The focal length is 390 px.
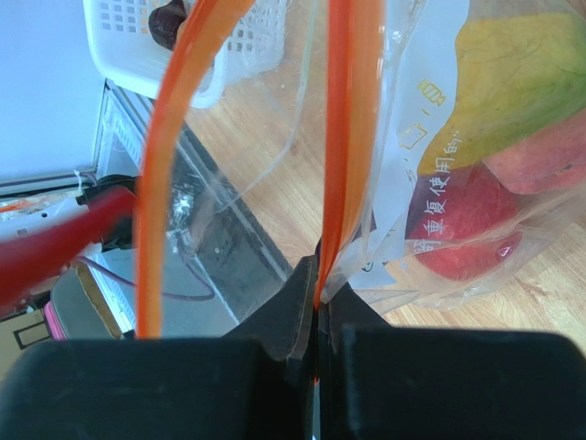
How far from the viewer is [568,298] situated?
0.265 metres

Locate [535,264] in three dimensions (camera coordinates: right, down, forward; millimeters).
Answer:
(178, 32, 277)

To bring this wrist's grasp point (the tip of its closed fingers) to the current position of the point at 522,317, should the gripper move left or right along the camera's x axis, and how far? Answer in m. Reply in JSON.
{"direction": "right", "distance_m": 0.169}

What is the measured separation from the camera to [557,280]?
268mm

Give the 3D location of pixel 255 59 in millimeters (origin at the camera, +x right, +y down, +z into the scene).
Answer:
(-34, -149, 366)

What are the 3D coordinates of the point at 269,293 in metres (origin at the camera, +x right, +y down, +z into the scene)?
(-0.029, 0.095, 0.514)

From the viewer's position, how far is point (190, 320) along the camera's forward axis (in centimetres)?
69.2

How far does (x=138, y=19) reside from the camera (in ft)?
1.590

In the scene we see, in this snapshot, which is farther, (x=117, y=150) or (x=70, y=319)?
(x=70, y=319)

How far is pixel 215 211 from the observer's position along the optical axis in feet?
1.836

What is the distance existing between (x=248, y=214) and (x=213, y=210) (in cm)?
7.5

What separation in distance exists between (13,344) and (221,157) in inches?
148.77

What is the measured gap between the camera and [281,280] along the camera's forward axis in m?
0.500

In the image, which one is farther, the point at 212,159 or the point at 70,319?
the point at 70,319

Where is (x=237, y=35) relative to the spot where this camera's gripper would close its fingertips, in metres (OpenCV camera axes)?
(-0.055, -0.173, 0.184)

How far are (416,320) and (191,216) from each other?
0.354 m

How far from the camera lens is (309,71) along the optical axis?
385 millimetres

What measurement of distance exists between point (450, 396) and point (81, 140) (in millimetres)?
858

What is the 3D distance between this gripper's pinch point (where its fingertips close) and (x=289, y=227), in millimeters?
311

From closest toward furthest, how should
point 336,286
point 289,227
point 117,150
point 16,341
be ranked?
point 336,286
point 289,227
point 117,150
point 16,341

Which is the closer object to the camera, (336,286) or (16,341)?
(336,286)

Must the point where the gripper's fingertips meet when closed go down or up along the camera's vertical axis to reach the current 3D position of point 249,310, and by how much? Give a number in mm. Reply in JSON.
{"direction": "down", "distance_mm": 109}

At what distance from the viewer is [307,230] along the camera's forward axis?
17.26 inches

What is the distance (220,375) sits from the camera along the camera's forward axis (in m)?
0.033

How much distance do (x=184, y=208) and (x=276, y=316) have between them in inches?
19.95

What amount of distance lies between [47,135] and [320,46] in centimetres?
57.8

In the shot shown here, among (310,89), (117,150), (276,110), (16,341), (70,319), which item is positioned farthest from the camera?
(16,341)
